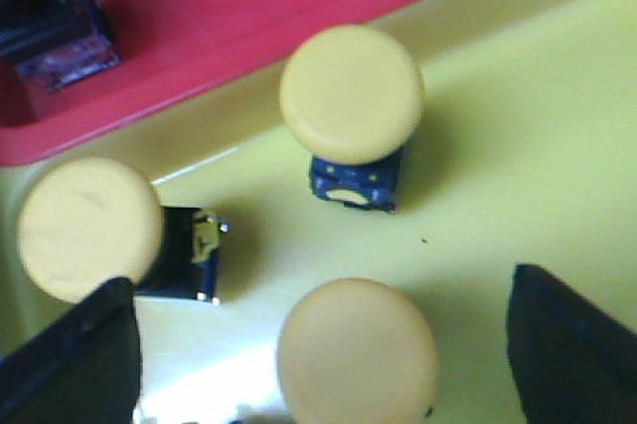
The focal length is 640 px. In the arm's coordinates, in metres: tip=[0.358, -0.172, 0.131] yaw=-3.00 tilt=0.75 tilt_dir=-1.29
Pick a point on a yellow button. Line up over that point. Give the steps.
Yellow button: at (356, 365)
Spot straight below the gripper: (355, 338)
Error right in the image ≈ 0.000 m
Error up in the image ≈ -0.005 m
Image right, in the arm's axes = (cos(yaw), sin(yaw)) = (cos(-3.00), sin(-3.00)) = (-0.990, -0.141)
Image up, in the arm's axes = (-sin(yaw), cos(yaw)) = (0.141, -0.990)
Move = error right · image right + error up · image up = 0.000 · (-0.990, -0.141) + (-0.005) · (0.141, -0.990) = (-0.001, 0.005) m
New position = tip + move = (0.358, -0.172) + (-0.001, 0.005) = (0.357, -0.167) m
Length of the move = √((-0.001)² + 0.005²) = 0.005 m
Lined up before the move (within 0.02 m)? 0.005 < 0.02, so yes
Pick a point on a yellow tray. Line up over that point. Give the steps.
Yellow tray: at (609, 109)
Spot straight below the gripper: (355, 338)
Error right in the image ≈ 0.089 m
Error up in the image ≈ 0.085 m
Image right, in the arm's axes = (cos(yaw), sin(yaw)) = (cos(-3.00), sin(-3.00)) = (-0.990, -0.141)
Image up, in the arm's axes = (-sin(yaw), cos(yaw)) = (0.141, -0.990)
Move = error right · image right + error up · image up = 0.089 · (-0.990, -0.141) + 0.085 · (0.141, -0.990) = (-0.076, -0.097) m
New position = tip + move = (0.358, -0.172) + (-0.076, -0.097) = (0.282, -0.269) m
Length of the move = √((-0.076)² + (-0.097)²) = 0.123 m
Lined up before the move (within 0.02 m)? 0.123 ≥ 0.02, so no
